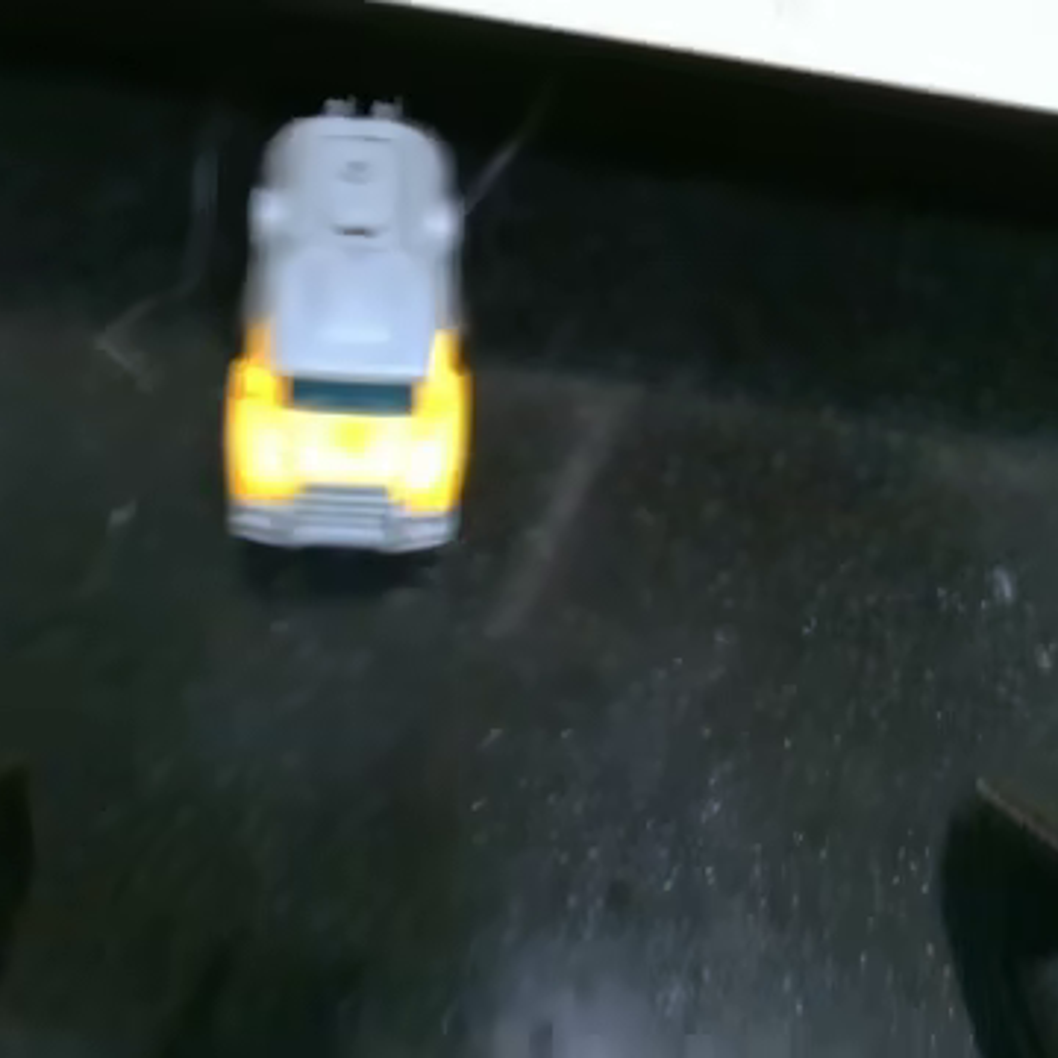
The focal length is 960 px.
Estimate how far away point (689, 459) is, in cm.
29.8
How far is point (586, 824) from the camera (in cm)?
24.3
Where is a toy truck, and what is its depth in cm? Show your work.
Position in the image: (351, 383)
Endpoints: (342, 547), (358, 115)
Size in the image = √((358 - 342)² + (547 - 115)²) = 432 px
Actual size ≈ 11.2 cm
Distance from the camera = focal length · actual size / size in the image = 960 · 11.2 / 432 = 24.9 cm
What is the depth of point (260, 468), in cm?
23.3
